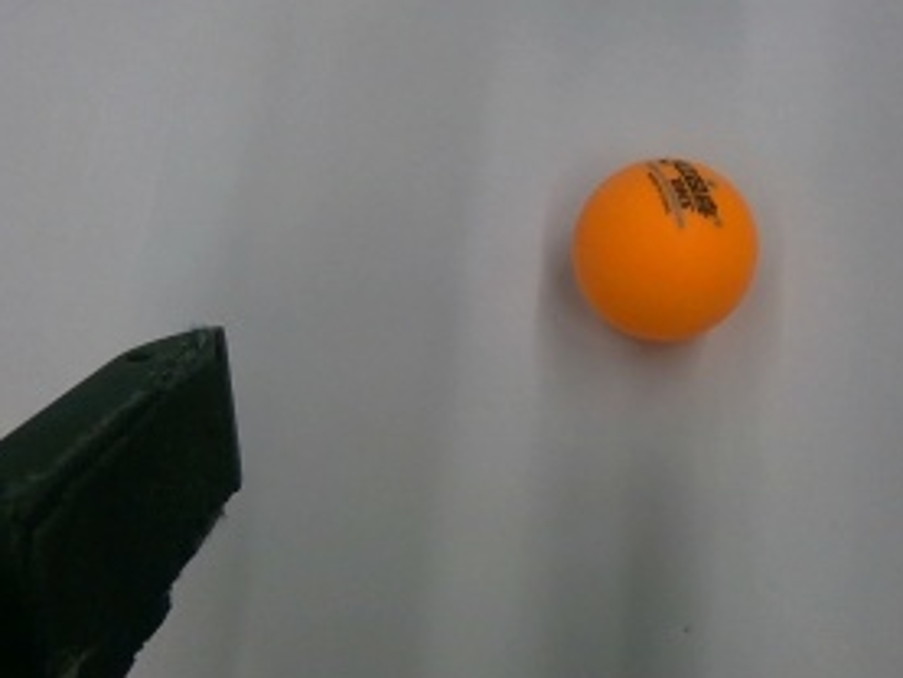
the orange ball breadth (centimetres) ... 3.8
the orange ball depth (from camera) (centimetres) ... 14.0
